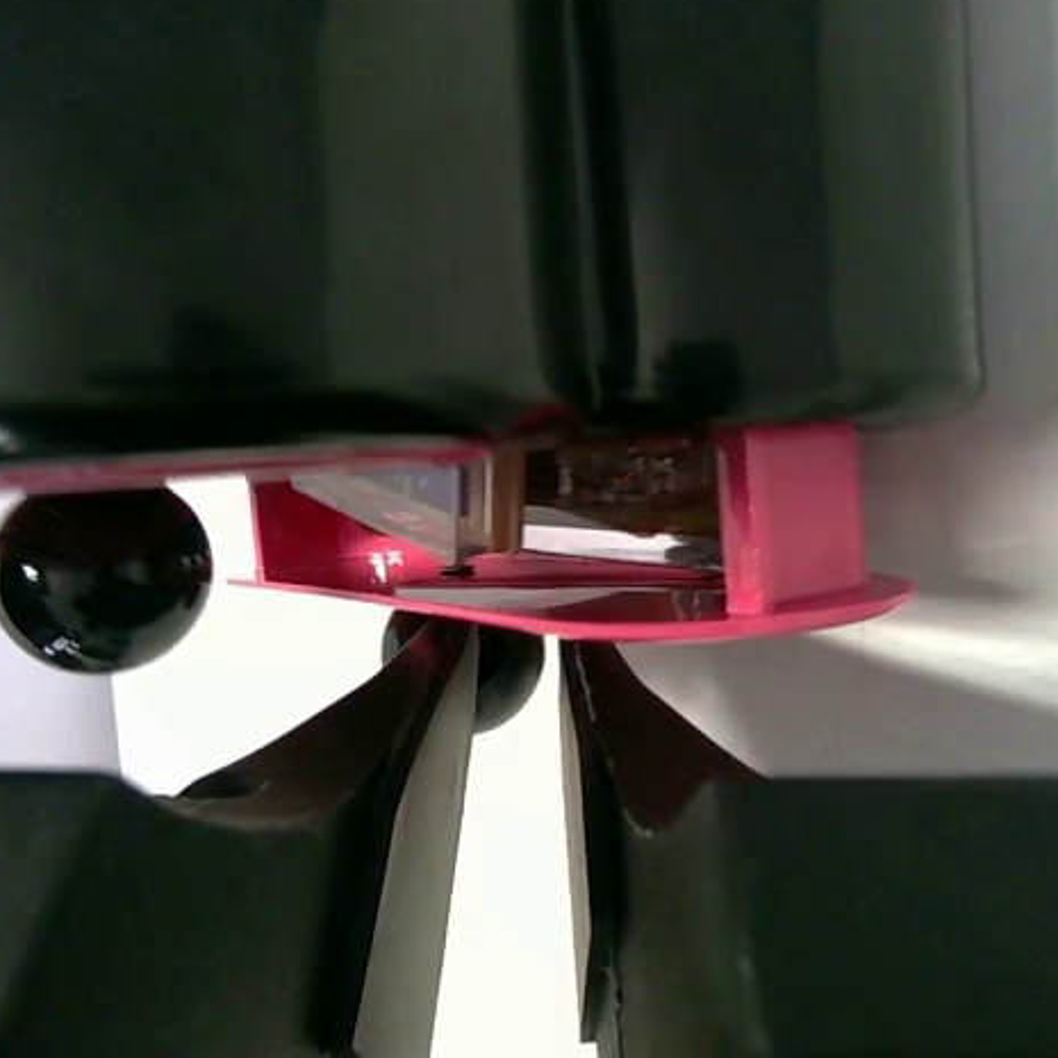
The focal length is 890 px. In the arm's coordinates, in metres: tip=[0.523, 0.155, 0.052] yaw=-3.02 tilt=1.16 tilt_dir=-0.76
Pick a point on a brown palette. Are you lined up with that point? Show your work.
Brown palette: at (613, 472)
Going straight down, the gripper lands at: (518, 624)
Offset right in the picture: about 0.036 m
Offset up in the picture: about 0.028 m
Picture right, in the arm's axes = (cos(yaw), sin(yaw)) = (cos(-3.02), sin(-3.02)) = (-0.993, -0.121)
Picture up, in the arm's axes = (-sin(yaw), cos(yaw)) = (0.121, -0.993)
Move = offset right * picture right + offset up * picture up = 0.036 * (-0.993, -0.121) + 0.028 * (0.121, -0.993) = (-0.032, -0.032) m
Goal = tip + move = (0.523, 0.155) + (-0.032, -0.032) = (0.491, 0.123) m
Length of the move = sqrt((-0.032)^2 + (-0.032)^2) = 0.045 m
Lined up (within 0.02 m)? 0.045 >= 0.02, so no
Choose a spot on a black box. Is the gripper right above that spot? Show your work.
Black box: at (397, 194)
Going straight down, the gripper lands at: (518, 624)
Offset right in the picture: about 0.065 m, after correcting for the viewing angle (in raw pixels, the point is left of the landing spot)
Offset up in the picture: about 0.048 m
Picture right, in the arm's axes = (cos(yaw), sin(yaw)) = (cos(-3.02), sin(-3.02)) = (-0.993, -0.121)
Picture up, in the arm's axes = (-sin(yaw), cos(yaw)) = (0.121, -0.993)
Move = offset right * picture right + offset up * picture up = 0.065 * (-0.993, -0.121) + 0.048 * (0.121, -0.993) = (-0.059, -0.056) m
Goal = tip + move = (0.523, 0.155) + (-0.059, -0.056) = (0.464, 0.099) m
Length of the move = sqrt((-0.059)^2 + (-0.056)^2) = 0.081 m
Lined up (within 0.02 m)? 0.081 >= 0.02, so no
